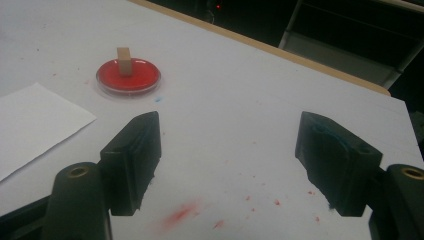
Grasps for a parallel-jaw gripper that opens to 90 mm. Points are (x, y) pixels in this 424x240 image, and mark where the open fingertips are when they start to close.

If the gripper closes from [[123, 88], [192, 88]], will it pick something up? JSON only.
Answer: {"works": false, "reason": "finger_hits_object"}

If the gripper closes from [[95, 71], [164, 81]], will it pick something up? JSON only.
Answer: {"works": true}

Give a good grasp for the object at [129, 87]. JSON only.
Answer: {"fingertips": [[91, 77], [164, 76]]}

